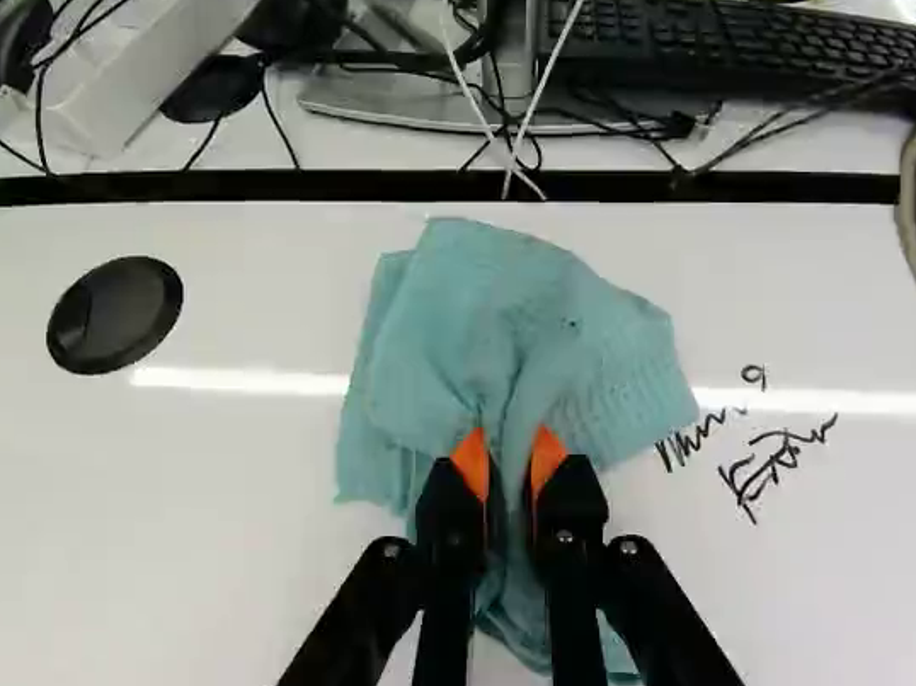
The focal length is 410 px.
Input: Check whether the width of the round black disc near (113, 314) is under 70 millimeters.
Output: No.
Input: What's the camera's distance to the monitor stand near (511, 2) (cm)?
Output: It's about 25.9 centimeters away.
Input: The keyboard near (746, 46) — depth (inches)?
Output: 12.1 inches, roughly.
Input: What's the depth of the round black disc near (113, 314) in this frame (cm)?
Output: The round black disc near (113, 314) sits about 26.4 centimeters away.
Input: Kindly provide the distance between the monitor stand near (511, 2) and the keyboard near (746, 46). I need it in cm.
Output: roughly 19.0 centimeters
